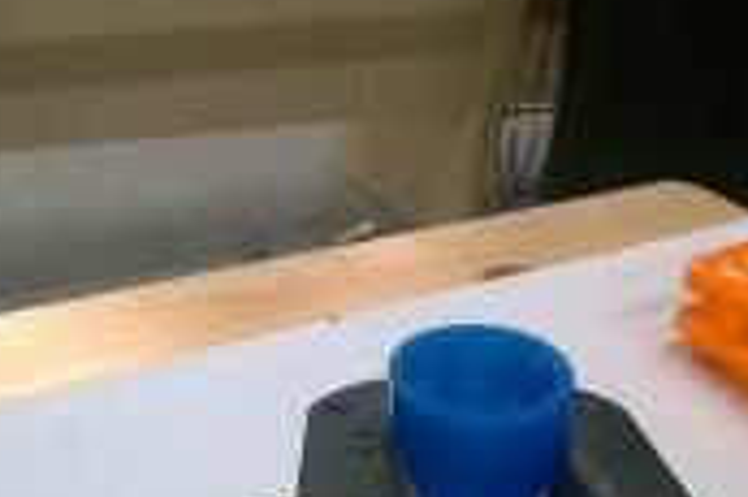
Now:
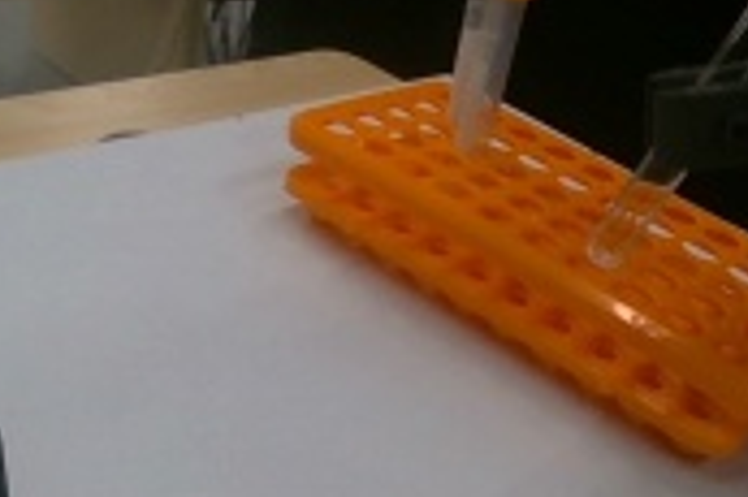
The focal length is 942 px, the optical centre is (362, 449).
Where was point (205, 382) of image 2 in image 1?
out of view
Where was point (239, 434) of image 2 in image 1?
out of view
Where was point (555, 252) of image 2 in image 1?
out of view
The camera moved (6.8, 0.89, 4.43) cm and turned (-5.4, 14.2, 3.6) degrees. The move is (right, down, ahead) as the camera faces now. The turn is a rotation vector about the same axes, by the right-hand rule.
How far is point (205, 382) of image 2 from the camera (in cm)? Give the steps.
Match in image 1: out of view, so can't triangulate
Depth ~ 34.6 cm
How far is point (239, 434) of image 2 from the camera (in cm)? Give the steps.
Match in image 1: out of view, so can't triangulate
Depth ~ 32.8 cm
